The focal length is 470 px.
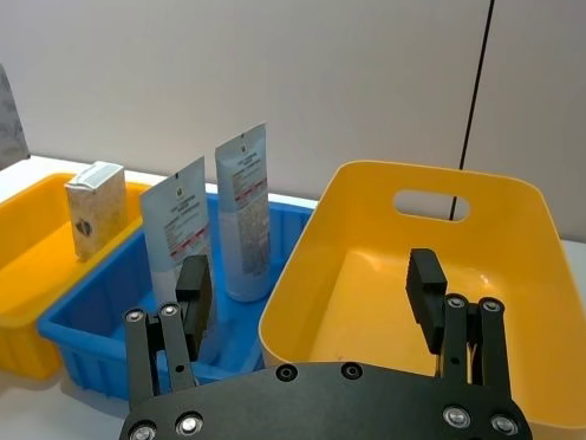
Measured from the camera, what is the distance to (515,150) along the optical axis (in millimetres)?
571

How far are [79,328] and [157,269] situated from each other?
11.3 cm

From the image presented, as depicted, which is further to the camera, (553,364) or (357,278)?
(357,278)

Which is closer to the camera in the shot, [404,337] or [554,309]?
[554,309]

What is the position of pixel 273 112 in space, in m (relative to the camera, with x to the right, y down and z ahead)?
(-0.027, -0.148, 0.642)

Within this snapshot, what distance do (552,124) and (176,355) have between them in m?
0.549

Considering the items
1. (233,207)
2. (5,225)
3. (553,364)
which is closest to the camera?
(553,364)

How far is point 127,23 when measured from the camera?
0.641 metres

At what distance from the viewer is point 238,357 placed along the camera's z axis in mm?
419

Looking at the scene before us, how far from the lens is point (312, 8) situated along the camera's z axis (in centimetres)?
55.9

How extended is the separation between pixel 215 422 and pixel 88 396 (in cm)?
32.6

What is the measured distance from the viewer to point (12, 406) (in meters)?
0.376

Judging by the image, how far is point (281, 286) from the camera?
0.318 m

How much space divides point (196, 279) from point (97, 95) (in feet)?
2.133

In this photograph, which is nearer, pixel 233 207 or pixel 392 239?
pixel 233 207

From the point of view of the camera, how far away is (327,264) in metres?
0.472

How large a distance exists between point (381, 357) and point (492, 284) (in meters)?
0.159

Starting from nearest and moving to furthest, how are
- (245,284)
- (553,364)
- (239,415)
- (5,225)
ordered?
(239,415) → (553,364) → (245,284) → (5,225)

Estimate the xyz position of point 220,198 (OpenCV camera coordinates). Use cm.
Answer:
(-6.3, -1.9, 40.4)

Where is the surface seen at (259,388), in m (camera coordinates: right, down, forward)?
(-0.009, 0.043, 0.120)

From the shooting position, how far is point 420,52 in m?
0.548

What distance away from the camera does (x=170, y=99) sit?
0.682m

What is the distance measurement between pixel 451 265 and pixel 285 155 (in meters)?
0.280
